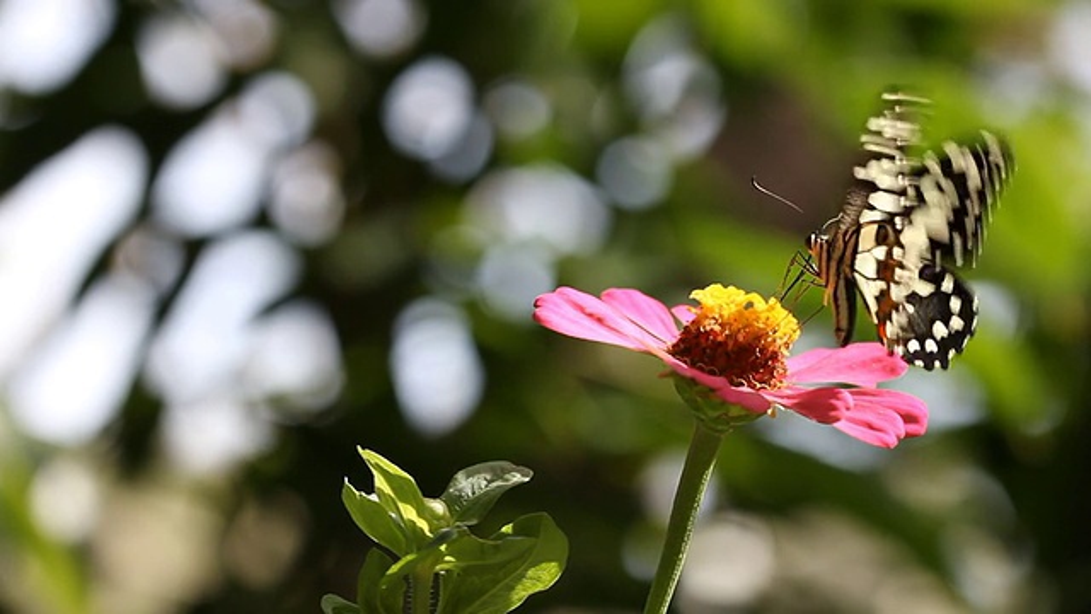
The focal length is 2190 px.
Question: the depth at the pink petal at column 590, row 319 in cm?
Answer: 34.4 centimetres

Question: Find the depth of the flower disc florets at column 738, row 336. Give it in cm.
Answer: 38.0 centimetres

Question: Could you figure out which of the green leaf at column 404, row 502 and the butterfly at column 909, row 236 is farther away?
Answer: the butterfly

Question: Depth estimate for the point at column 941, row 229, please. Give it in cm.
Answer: 39.7 centimetres

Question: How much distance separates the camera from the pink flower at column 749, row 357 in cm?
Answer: 38.0 centimetres

